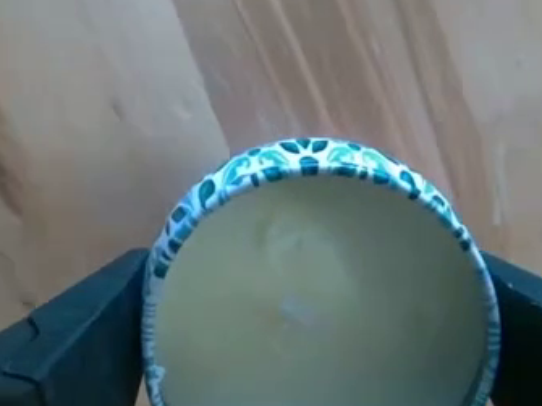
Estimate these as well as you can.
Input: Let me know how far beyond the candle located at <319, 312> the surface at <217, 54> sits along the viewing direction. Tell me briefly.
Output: About 2 centimetres.
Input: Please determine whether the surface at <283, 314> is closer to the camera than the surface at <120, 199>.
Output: yes
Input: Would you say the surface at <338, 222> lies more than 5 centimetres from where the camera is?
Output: yes
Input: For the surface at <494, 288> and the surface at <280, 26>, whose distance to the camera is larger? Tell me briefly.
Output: The surface at <280, 26> is the more distant one.
